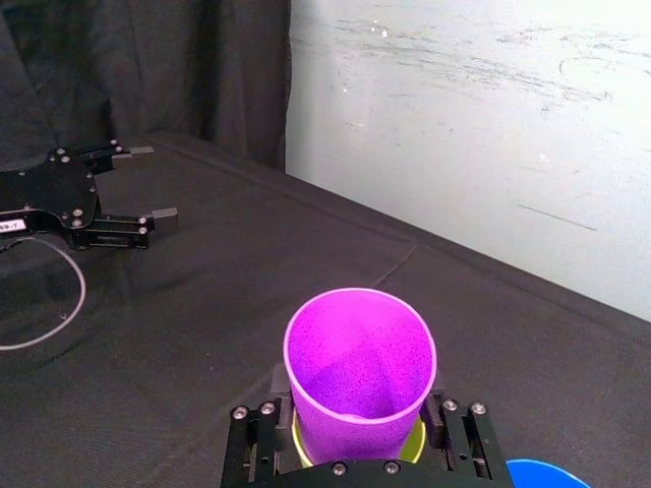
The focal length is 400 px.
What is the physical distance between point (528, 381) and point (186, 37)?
0.753 meters

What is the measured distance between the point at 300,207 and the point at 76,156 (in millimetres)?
273

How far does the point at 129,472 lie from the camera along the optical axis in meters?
0.246

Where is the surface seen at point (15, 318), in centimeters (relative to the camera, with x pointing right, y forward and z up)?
(-27.6, 34.9, -6.0)

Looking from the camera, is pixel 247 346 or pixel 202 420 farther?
pixel 247 346

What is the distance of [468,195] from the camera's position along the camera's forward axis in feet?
2.370

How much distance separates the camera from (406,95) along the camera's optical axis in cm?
72.8

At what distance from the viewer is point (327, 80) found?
836mm

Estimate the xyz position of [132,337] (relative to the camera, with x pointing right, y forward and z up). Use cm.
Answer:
(-16.6, 33.7, -7.3)

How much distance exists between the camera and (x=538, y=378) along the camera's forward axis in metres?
0.316

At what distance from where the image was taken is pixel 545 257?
2.204 feet

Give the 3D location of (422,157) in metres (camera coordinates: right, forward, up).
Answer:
(0.176, 0.756, 0.177)

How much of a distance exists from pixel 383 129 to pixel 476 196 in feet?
0.733

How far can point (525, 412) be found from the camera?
11.46 inches

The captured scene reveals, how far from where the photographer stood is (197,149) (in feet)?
2.287

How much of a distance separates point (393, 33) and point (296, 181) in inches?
13.22

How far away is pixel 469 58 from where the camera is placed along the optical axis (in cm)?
63.0

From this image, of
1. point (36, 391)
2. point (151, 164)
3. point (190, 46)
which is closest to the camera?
point (36, 391)

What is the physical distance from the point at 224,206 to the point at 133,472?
1.132 ft

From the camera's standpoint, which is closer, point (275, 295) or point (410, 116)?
point (275, 295)

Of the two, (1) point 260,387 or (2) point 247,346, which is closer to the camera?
(1) point 260,387

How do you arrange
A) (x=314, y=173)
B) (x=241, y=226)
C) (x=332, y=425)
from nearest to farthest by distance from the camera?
1. (x=332, y=425)
2. (x=241, y=226)
3. (x=314, y=173)

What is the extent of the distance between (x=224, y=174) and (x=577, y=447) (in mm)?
541
